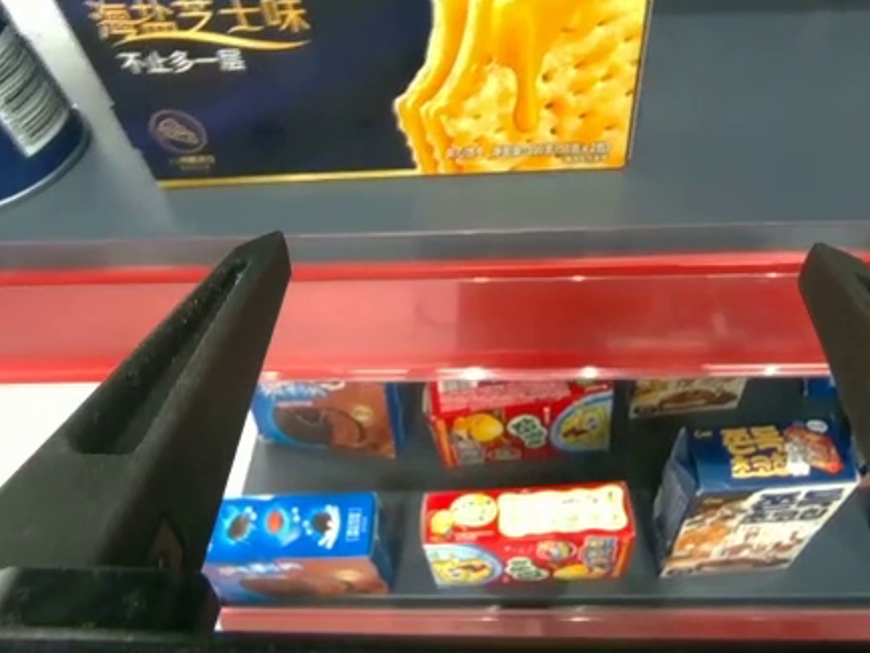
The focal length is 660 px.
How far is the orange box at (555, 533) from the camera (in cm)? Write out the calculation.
True size ≈ 14.5 cm
Edges: (422, 540), (633, 529)
Size in the image = √((633 − 422)² + (540 − 529)²) = 211 px
Depth = focal length × true size / size in the image = 660 × 14.5 / 211 = 45.4 cm
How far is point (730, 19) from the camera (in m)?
0.275
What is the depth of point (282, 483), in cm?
55.9
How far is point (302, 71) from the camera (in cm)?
19.1
